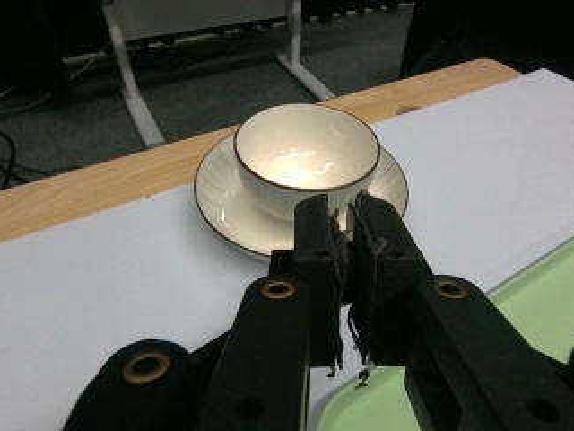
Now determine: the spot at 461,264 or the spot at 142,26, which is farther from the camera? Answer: the spot at 142,26
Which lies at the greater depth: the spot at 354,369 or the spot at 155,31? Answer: the spot at 155,31
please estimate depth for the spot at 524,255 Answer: 1.0 feet
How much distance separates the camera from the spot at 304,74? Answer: 5.7 feet
